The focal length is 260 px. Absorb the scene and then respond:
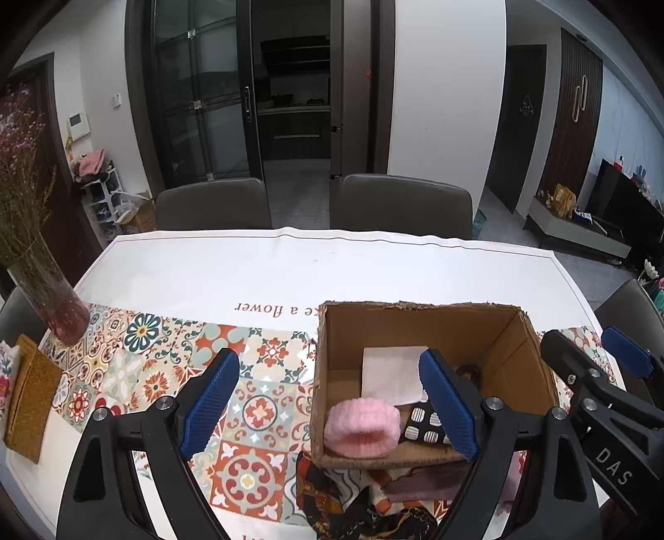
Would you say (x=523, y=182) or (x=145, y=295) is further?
(x=523, y=182)

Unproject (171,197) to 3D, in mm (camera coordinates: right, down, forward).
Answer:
(-461, -247, 615)

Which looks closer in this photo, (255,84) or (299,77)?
(255,84)

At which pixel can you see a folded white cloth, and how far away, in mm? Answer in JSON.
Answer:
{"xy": [392, 374], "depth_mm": 294}

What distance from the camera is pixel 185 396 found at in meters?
0.072

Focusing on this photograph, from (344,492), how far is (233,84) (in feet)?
5.538

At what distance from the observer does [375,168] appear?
1.272 meters

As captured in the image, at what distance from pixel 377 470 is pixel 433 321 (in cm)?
19.9

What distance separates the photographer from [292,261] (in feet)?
1.769

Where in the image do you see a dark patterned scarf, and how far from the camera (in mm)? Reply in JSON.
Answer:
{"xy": [332, 494], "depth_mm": 211}

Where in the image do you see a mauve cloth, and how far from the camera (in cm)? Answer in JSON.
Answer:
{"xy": [423, 478], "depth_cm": 22.5}

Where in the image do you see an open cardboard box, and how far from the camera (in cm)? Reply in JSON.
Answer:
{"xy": [415, 310], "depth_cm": 24.5}

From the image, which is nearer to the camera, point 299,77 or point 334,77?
point 334,77

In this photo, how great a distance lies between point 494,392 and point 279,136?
3498 mm

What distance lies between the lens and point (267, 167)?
10.108ft

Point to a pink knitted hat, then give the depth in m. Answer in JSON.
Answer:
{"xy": [361, 428], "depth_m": 0.231}

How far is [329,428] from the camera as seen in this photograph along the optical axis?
0.808 ft

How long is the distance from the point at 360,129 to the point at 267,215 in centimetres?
100.9

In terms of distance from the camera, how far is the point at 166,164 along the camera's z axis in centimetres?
139.4

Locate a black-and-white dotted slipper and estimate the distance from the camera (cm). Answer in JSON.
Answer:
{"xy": [423, 424], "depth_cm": 26.2}

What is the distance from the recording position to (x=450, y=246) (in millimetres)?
579

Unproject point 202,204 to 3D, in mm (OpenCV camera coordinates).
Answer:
(-355, -219, 628)

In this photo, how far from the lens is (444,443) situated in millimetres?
248
